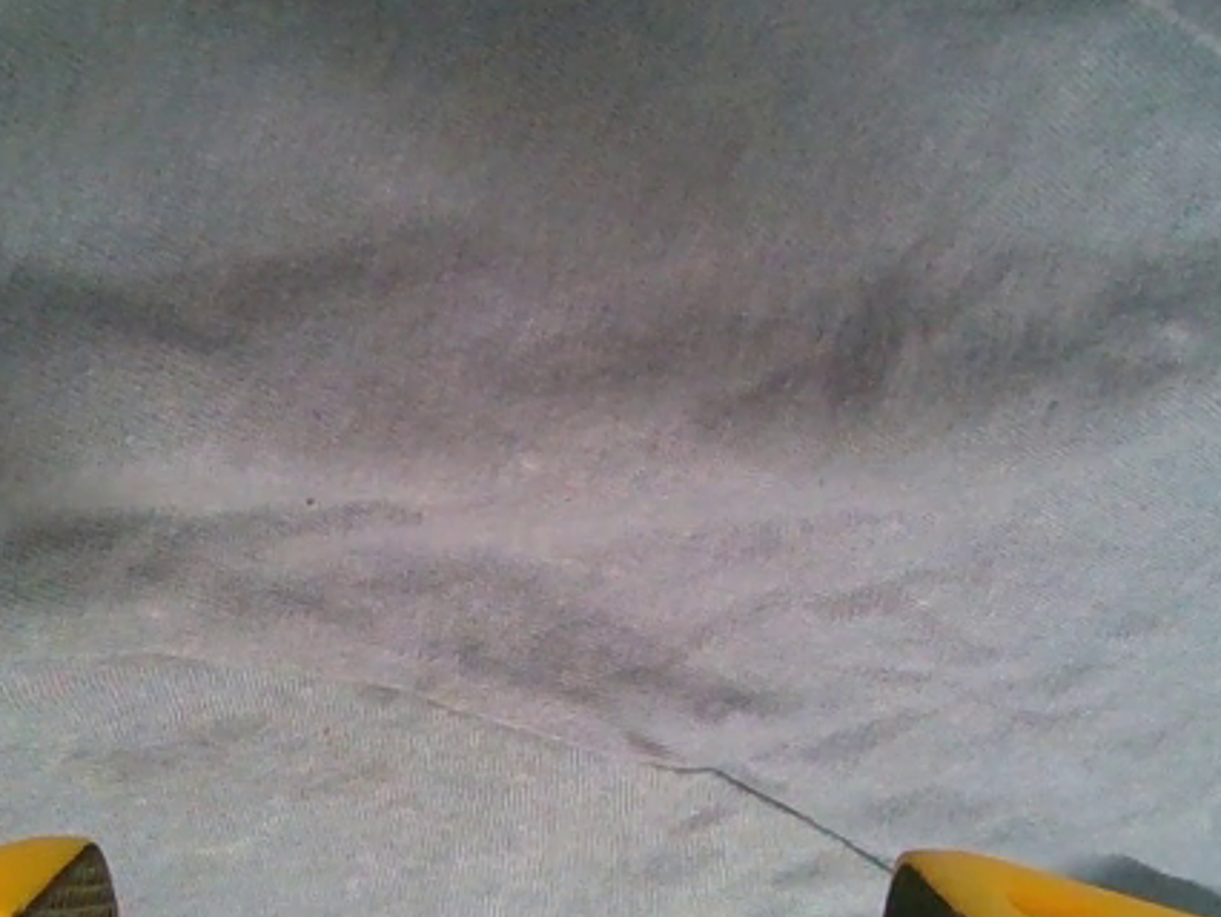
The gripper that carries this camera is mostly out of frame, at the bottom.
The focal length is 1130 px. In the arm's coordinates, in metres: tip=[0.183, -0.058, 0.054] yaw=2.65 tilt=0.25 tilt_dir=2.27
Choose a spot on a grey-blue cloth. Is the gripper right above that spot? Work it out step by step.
Grey-blue cloth: at (517, 385)
Going straight down, the gripper lands at: (410, 590)
Error right in the image ≈ 0.012 m
Error up in the image ≈ 0.026 m
Image right, in the arm's axes = (cos(yaw), sin(yaw)) = (cos(2.65), sin(2.65)) = (-0.882, 0.472)
Image up, in the arm's axes = (-sin(yaw), cos(yaw)) = (-0.472, -0.882)
Move = error right × image right + error up × image up = 0.012 × (-0.882, 0.472) + 0.026 × (-0.472, -0.882) = (-0.023, -0.017) m
New position = tip + move = (0.183, -0.058) + (-0.023, -0.017) = (0.160, -0.075) m
Length of the move = √((-0.023)² + (-0.017)²) = 0.029 m
Lined up (within 0.02 m)? 0.029 ≥ 0.02, so no
